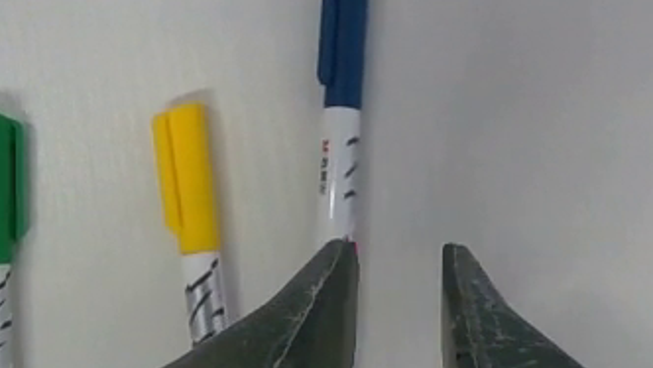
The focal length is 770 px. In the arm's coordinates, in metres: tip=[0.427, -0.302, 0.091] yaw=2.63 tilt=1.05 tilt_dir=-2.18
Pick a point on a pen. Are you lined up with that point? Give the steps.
Pen: pixel (181, 134)
Where the gripper would land if it went straight down: (396, 278)
Offset right in the image: about -0.060 m
Offset up in the image: about 0.037 m
Image right, in the arm's axes = (cos(yaw), sin(yaw)) = (cos(2.63), sin(2.63)) = (-0.872, 0.490)
Image up, in the arm's axes = (-sin(yaw), cos(yaw)) = (-0.490, -0.872)
Move = offset right * image right + offset up * image up = -0.060 * (-0.872, 0.490) + 0.037 * (-0.490, -0.872) = (0.034, -0.062) m
New position = tip + move = (0.427, -0.302) + (0.034, -0.062) = (0.461, -0.364) m
Distance to move = sqrt(0.034^2 + (-0.062)^2) = 0.071 m
Lined up (within 0.02 m)? 0.071 >= 0.02, so no
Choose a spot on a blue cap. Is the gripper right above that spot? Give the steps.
Blue cap: pixel (343, 20)
Where the gripper would land if it went straight down: (396, 278)
Offset right in the image: about -0.017 m
Offset up in the image: about 0.071 m
Image right, in the arm's axes = (cos(yaw), sin(yaw)) = (cos(2.63), sin(2.63)) = (-0.872, 0.490)
Image up, in the arm's axes = (-sin(yaw), cos(yaw)) = (-0.490, -0.872)
Move = offset right * image right + offset up * image up = -0.017 * (-0.872, 0.490) + 0.071 * (-0.490, -0.872) = (-0.020, -0.070) m
New position = tip + move = (0.427, -0.302) + (-0.020, -0.070) = (0.407, -0.372) m
Distance to move = sqrt((-0.020)^2 + (-0.070)^2) = 0.073 m
Lined up (within 0.02 m)? 0.073 >= 0.02, so no
